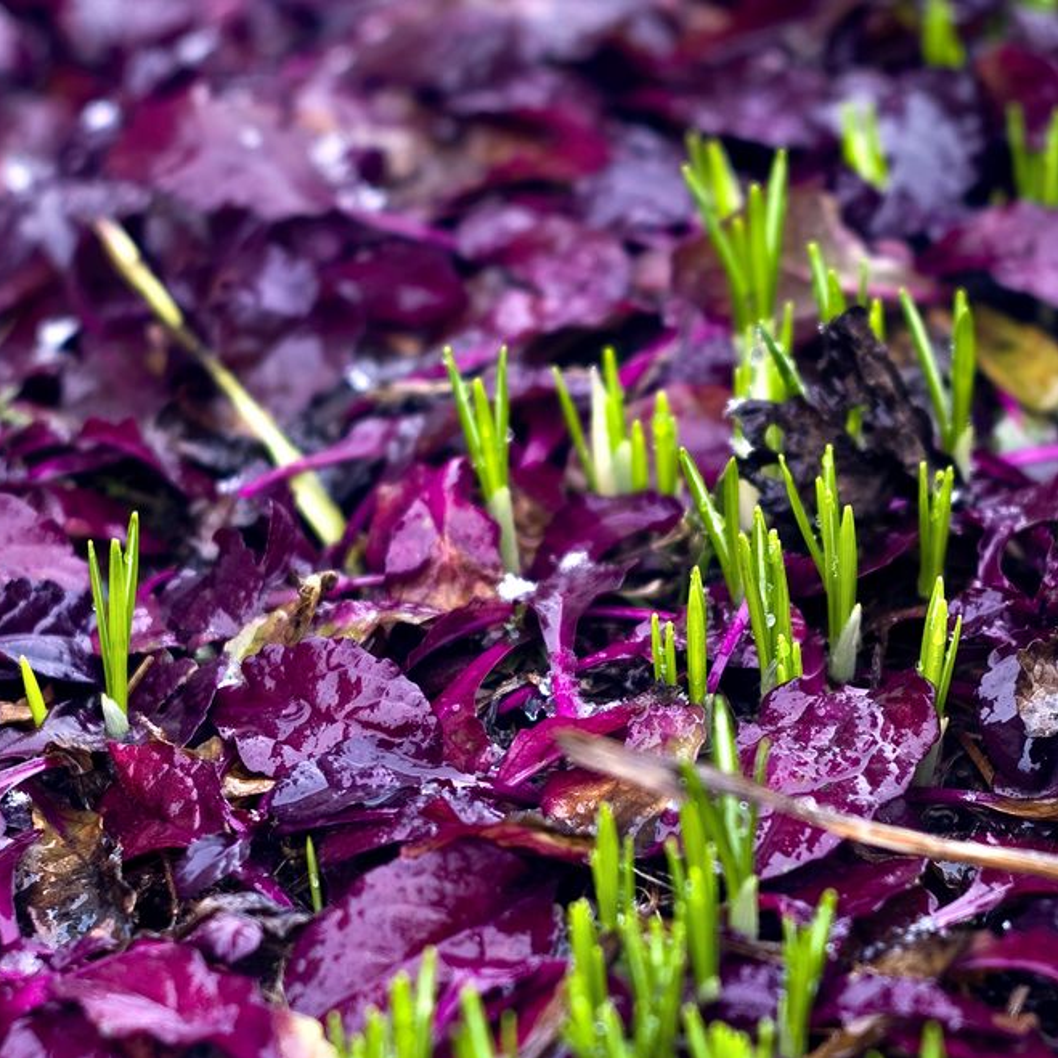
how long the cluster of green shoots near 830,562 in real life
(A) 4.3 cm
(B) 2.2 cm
(A)
